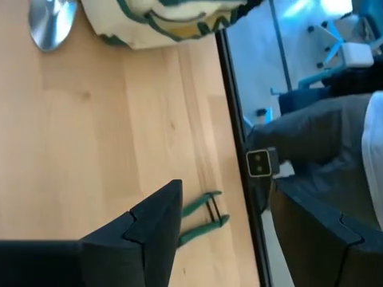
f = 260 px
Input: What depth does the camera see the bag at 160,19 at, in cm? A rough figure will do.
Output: Its depth is about 27 cm.
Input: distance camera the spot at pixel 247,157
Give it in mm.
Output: Somewhere near 435 mm.
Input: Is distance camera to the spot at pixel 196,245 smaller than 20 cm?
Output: no
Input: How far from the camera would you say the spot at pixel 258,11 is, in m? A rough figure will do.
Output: I'd estimate 2.12 m.
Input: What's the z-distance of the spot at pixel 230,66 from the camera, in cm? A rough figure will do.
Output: That's 48 cm.
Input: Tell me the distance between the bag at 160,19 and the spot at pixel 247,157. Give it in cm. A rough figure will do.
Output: About 26 cm, straight-line.
